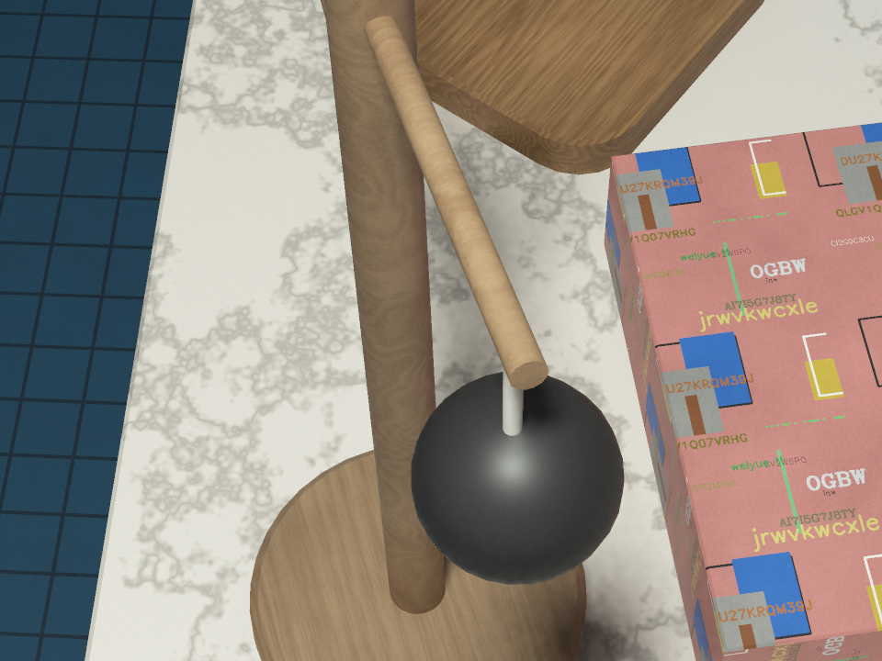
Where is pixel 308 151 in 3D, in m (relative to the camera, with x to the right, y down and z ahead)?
(-0.050, -0.067, 0.732)

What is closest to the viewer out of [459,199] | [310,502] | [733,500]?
[459,199]

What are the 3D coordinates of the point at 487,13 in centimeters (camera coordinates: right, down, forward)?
(1.8, -12.3, 76.2)

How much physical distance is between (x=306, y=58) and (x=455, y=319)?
13.2 centimetres

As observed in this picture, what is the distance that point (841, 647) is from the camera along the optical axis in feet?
1.89

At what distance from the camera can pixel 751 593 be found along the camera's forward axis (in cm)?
57.6

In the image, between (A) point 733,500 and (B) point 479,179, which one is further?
(B) point 479,179

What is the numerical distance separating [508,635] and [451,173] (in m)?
0.30

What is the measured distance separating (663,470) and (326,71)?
0.719 ft

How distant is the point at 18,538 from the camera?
4.452 feet

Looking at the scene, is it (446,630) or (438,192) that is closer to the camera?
(438,192)

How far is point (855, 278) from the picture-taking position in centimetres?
63.3

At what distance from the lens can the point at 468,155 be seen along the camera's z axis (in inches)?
28.73

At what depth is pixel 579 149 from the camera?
2.331ft

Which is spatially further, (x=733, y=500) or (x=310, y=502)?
(x=310, y=502)

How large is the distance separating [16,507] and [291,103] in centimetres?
70.2

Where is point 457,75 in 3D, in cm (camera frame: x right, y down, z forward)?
(0.6, -9.7, 74.6)

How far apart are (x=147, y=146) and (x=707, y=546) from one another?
40.13 inches

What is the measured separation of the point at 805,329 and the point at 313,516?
0.17 meters

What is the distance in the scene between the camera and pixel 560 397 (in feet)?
1.17

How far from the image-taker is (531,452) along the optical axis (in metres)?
0.35

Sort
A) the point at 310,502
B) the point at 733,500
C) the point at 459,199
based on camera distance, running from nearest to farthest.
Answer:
the point at 459,199 < the point at 733,500 < the point at 310,502

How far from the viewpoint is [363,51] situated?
1.261ft
